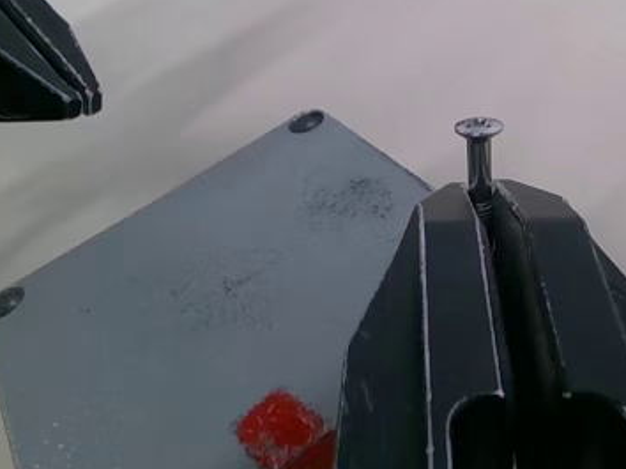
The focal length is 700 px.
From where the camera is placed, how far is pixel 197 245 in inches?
5.72

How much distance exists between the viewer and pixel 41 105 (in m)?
0.161

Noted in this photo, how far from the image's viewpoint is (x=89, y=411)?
0.124m

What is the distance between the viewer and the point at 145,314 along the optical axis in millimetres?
135

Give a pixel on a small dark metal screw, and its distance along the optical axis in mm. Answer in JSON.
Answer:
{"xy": [476, 140], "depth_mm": 98}

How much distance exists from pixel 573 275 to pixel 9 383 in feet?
0.349

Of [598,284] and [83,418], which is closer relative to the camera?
[598,284]

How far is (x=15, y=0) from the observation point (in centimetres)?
16.1

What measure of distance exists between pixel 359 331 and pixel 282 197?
0.267 feet

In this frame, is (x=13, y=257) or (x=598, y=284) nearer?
(x=598, y=284)

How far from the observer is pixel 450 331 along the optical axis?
0.210 feet

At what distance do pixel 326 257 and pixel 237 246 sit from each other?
0.020 metres

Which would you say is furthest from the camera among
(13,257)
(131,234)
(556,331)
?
(13,257)

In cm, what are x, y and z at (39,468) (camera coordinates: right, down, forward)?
(-4.2, 3.7, 11.9)

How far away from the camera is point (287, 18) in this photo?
1.170 feet

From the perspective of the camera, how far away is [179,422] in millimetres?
115

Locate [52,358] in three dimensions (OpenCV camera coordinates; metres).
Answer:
(-0.047, 0.022, 0.135)
